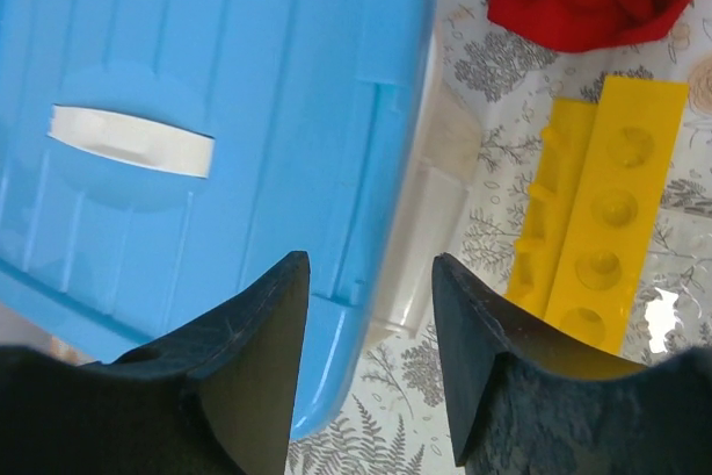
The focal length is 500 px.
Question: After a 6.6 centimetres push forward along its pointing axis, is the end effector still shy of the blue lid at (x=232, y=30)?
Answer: yep

